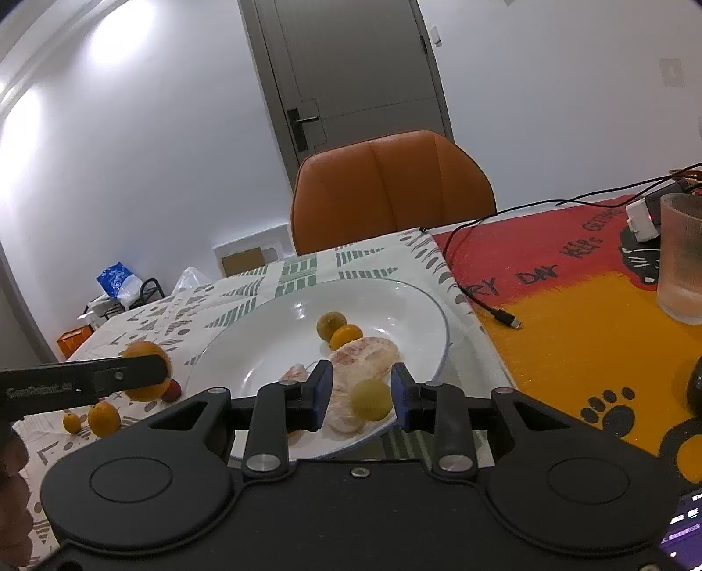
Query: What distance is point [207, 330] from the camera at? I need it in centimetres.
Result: 37.9cm.
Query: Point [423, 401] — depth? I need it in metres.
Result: 0.096m.
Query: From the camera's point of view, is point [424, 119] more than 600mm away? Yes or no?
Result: Yes.
